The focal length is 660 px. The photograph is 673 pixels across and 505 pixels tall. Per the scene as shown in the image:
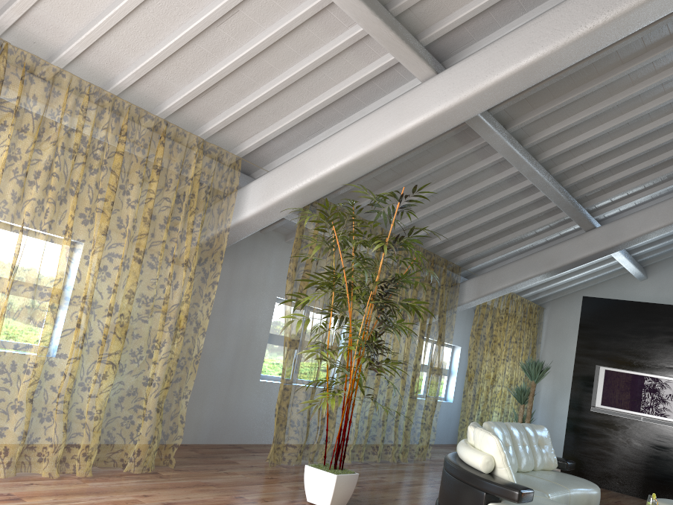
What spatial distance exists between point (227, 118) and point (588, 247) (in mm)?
5132

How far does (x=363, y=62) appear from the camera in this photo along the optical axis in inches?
195

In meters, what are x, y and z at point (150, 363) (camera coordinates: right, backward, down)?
(-2.63, -9.36, 1.56)

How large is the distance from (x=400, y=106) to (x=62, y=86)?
7388mm

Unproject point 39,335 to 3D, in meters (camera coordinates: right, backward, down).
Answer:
(-4.22, -9.45, 1.18)

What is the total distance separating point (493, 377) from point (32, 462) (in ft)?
46.5

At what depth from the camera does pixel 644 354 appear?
9.04 metres

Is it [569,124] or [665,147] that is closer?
[569,124]

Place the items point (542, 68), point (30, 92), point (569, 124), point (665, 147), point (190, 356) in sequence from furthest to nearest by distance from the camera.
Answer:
point (30, 92) → point (190, 356) → point (665, 147) → point (569, 124) → point (542, 68)

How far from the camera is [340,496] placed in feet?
16.1

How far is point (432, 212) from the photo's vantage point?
7.42m

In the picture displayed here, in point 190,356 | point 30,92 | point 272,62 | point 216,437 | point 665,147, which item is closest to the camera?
point 272,62

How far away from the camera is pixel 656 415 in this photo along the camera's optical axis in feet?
28.7

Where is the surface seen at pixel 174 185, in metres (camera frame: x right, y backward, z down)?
(-2.48, -10.14, -1.02)

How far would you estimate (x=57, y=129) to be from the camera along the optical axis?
10.3 meters

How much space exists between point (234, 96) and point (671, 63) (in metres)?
3.81

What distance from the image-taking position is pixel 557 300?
1158 centimetres

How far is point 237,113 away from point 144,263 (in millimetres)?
4657

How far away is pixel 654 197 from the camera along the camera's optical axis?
8.39 meters

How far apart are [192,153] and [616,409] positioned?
283 inches

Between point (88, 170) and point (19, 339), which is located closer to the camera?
point (19, 339)

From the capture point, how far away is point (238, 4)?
4.22 metres

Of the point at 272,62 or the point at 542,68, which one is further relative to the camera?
the point at 272,62
